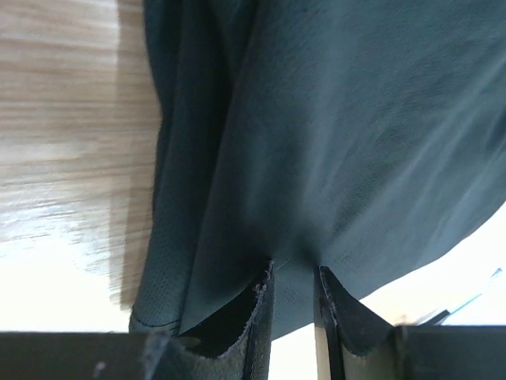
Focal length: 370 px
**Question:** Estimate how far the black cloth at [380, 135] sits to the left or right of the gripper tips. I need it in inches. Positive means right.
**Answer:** 1.3

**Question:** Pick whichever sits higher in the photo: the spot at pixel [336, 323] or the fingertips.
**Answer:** the fingertips

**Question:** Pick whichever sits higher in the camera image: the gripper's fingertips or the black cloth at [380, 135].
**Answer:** the black cloth at [380, 135]

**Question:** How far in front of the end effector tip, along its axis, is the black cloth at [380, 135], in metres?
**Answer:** 0.036

